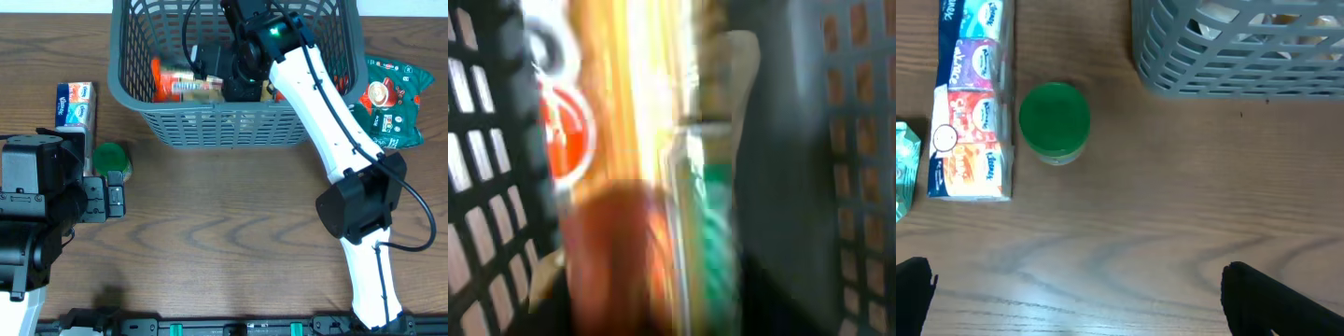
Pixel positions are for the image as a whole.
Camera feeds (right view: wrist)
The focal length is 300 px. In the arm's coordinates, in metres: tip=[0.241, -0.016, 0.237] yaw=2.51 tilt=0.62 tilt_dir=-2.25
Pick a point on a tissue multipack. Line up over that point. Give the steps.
Tissue multipack: at (973, 103)
Spot straight below the gripper: (1068, 235)
Offset right in the picture ≈ -0.098 m
Offset up in the picture ≈ 0.130 m
Picture right, in the arm's axes = (cos(yaw), sin(yaw)) = (cos(2.51), sin(2.51)) = (-0.807, 0.590)
Picture up, in the arm's axes = (-sin(yaw), cos(yaw)) = (-0.590, -0.807)
Move = offset right * picture right + offset up * picture up = -0.098 * (-0.807, 0.590) + 0.130 * (-0.590, -0.807) = (0.002, -0.163) m
New position = tip + move = (0.241, -0.016) + (0.002, -0.163) = (0.243, -0.179) m
Distance to move = sqrt(0.002^2 + (-0.163)^2) = 0.163 m
Lined up before the move (within 0.02 m)? 0.163 >= 0.02, so no
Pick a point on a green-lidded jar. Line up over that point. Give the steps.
Green-lidded jar: at (1055, 118)
Spot straight below the gripper: (1068, 235)
Offset right in the picture ≈ -0.015 m
Offset up in the picture ≈ 0.108 m
Picture right, in the arm's axes = (cos(yaw), sin(yaw)) = (cos(2.51), sin(2.51)) = (-0.807, 0.590)
Picture up, in the arm's axes = (-sin(yaw), cos(yaw)) = (-0.590, -0.807)
Move = offset right * picture right + offset up * picture up = -0.015 * (-0.807, 0.590) + 0.108 * (-0.590, -0.807) = (-0.052, -0.096) m
New position = tip + move = (0.241, -0.016) + (-0.052, -0.096) = (0.189, -0.112) m
Distance to move = sqrt((-0.052)^2 + (-0.096)^2) = 0.109 m
Lined up before the move (within 0.02 m)? 0.109 >= 0.02, so no
